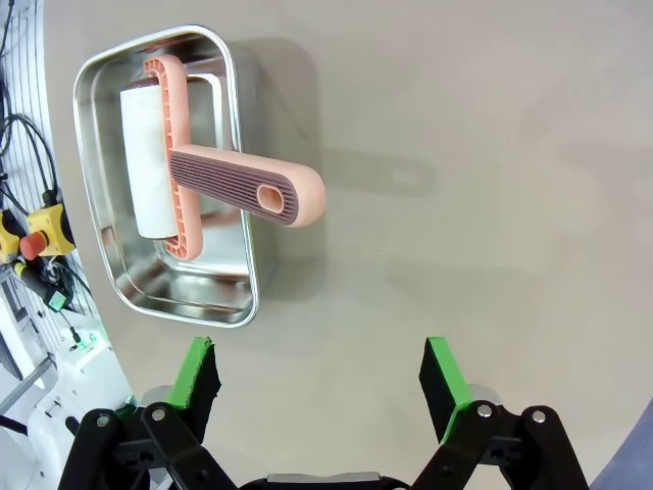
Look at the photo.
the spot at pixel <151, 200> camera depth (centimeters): 22
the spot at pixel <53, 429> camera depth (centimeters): 44
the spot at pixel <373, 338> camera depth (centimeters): 28
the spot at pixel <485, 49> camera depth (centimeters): 18
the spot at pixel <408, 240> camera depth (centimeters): 24
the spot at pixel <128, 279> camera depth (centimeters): 25
